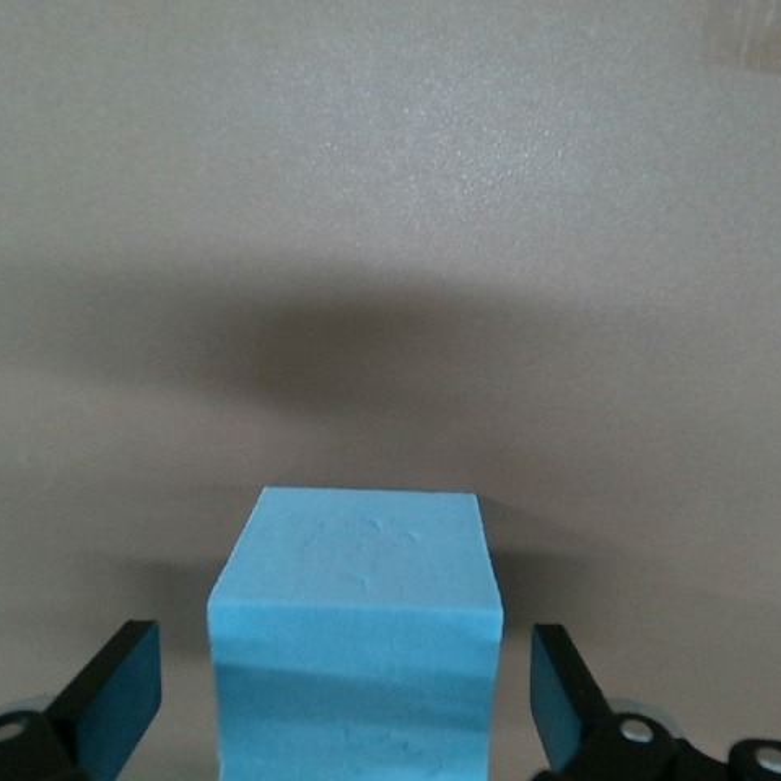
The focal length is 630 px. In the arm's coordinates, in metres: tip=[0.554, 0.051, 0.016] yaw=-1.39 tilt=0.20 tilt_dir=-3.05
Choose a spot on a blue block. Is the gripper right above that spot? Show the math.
Blue block: at (358, 653)
Spot straight below the gripper: (347, 635)
Error right in the picture ≈ 0.006 m
Error up in the picture ≈ 0.019 m (measured parallel to the ground, though from here the point appears below the landing spot)
Picture right, in the arm's axes = (cos(yaw), sin(yaw)) = (cos(-1.39), sin(-1.39)) = (0.180, -0.984)
Picture up, in the arm's axes = (-sin(yaw), cos(yaw)) = (0.984, 0.180)
Move = error right × picture right + error up × picture up = 0.006 × (0.180, -0.984) + 0.019 × (0.984, 0.180) = (0.020, -0.002) m
New position = tip + move = (0.554, 0.051) + (0.020, -0.002) = (0.574, 0.049) m
Length of the move = √(0.020² + (-0.002)²) = 0.02010 m
Lined up (within 0.02 m)? 0.02010 ≥ 0.02, so no
